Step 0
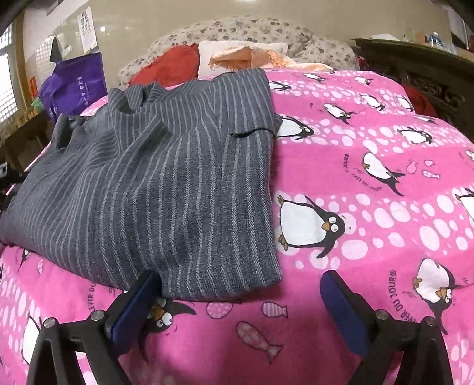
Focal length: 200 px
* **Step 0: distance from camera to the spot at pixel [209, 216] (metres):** 0.106
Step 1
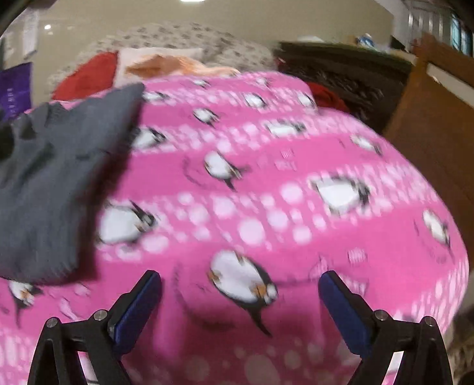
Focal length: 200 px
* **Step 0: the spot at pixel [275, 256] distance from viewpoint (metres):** 0.092
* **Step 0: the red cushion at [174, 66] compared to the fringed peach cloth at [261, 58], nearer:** fringed peach cloth
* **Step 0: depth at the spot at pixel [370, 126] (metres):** 0.221
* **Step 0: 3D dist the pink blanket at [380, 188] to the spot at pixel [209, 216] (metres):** 0.151
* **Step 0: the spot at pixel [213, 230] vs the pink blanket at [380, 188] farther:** pink blanket at [380, 188]
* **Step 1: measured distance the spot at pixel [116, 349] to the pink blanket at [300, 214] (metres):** 0.145
